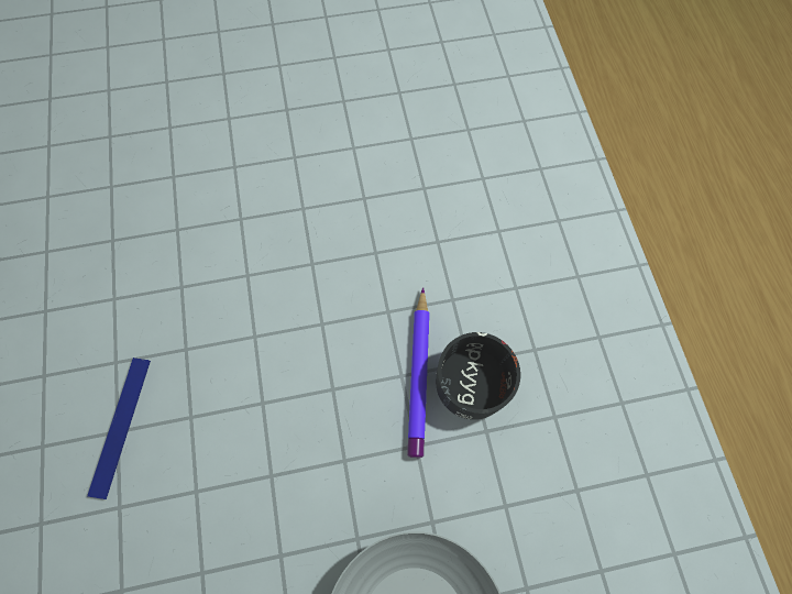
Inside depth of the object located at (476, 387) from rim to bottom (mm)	31
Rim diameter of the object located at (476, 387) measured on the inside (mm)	52
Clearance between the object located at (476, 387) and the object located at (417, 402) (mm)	7
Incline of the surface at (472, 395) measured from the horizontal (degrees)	0
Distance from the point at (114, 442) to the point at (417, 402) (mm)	218
